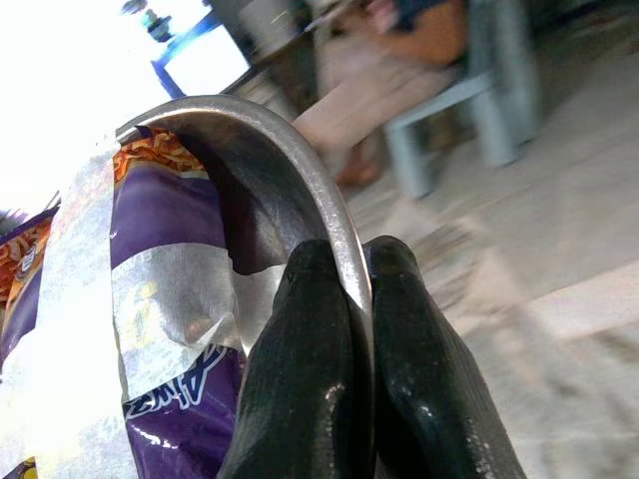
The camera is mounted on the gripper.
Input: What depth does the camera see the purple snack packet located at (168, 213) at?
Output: about 0.109 metres
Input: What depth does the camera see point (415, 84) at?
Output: about 0.959 metres
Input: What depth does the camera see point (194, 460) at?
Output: about 0.083 metres
